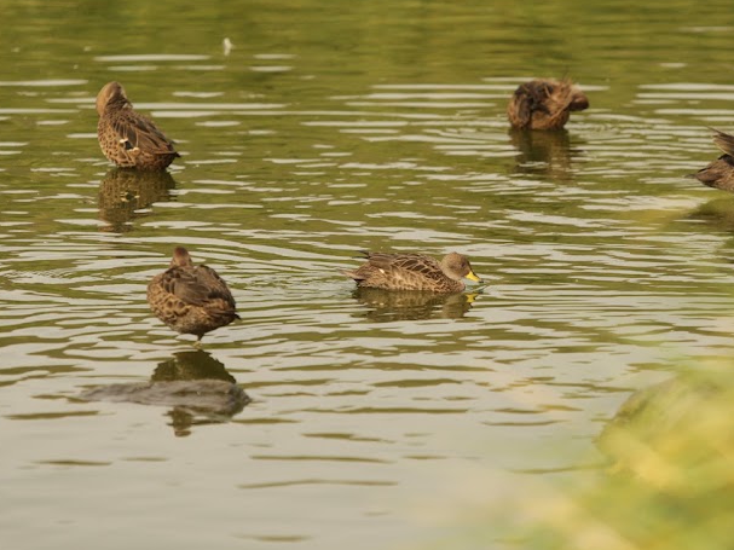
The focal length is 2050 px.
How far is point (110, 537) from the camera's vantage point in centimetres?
1148

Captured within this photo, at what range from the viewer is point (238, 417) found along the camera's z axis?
13.7 m

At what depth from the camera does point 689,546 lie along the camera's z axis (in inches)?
228

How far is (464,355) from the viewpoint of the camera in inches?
596

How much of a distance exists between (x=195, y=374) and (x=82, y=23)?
2012 cm

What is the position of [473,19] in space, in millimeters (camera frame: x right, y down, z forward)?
(1741, -4181, 33535)

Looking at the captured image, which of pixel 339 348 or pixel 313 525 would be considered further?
pixel 339 348

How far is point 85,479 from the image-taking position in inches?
491

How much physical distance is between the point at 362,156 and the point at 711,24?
11.1 m

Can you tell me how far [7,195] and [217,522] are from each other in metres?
10.4

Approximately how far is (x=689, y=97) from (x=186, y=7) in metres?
12.2

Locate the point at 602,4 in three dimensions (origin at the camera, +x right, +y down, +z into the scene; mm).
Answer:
(4078, -4689, 35327)

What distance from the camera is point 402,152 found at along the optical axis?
2325 centimetres

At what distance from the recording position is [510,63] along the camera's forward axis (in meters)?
29.9

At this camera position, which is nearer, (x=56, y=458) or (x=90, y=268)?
(x=56, y=458)

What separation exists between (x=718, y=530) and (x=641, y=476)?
1.91ft

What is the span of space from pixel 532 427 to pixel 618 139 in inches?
460

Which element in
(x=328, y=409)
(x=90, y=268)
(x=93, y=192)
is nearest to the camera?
(x=328, y=409)

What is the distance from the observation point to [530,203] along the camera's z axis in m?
20.8

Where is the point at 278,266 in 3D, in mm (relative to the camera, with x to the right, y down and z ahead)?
(-767, -74, 17915)

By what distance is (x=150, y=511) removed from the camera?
11895 mm

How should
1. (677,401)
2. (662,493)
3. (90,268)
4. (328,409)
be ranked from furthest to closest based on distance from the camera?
(90,268), (328,409), (677,401), (662,493)
